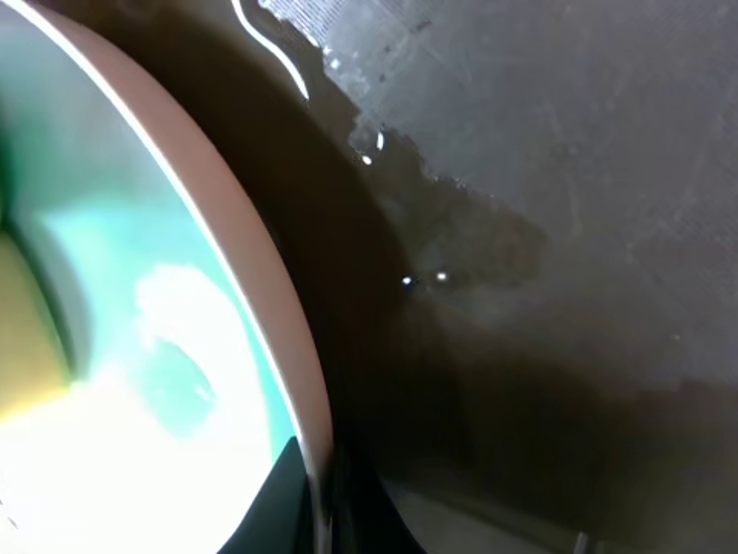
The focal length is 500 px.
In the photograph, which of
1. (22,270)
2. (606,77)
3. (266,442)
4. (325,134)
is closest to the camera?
(606,77)

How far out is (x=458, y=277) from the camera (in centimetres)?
7.6

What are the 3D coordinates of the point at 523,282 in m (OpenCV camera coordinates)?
(0.021, 0.001, 0.072)

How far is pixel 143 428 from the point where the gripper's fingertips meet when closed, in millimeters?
75

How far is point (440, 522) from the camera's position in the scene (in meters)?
0.093

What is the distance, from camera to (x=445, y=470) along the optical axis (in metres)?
0.089

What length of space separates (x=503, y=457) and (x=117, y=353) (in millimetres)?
108

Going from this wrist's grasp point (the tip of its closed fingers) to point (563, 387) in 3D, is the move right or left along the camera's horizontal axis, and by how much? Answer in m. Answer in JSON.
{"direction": "right", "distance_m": 0.036}

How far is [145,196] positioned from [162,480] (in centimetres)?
8.9

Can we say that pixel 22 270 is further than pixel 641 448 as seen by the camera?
Yes

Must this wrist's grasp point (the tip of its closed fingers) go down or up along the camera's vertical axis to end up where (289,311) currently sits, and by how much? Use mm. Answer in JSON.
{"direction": "up", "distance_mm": 29}

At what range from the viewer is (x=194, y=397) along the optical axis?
0.400ft

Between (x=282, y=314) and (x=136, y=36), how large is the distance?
0.065 m

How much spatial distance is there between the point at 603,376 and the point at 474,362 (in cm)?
1.8

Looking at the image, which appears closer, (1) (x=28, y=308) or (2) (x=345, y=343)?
(2) (x=345, y=343)

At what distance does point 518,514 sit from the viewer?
0.275 feet

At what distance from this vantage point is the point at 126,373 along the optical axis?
5.43 inches

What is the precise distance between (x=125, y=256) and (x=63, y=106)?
3.7 centimetres

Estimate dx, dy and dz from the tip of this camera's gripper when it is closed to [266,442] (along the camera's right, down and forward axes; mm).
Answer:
(-13, 2, 13)

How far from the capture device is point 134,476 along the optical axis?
0.497 feet

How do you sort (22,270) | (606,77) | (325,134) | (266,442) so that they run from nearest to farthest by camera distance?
1. (606,77)
2. (325,134)
3. (266,442)
4. (22,270)

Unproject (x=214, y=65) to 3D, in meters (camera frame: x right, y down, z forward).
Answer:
(-0.028, -0.038, 0.088)

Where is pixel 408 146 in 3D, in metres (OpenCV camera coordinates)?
(0.006, -0.019, 0.074)

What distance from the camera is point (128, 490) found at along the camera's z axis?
155 mm

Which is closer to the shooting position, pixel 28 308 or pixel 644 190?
pixel 644 190

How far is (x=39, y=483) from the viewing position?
17.2cm

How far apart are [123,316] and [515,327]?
102 millimetres
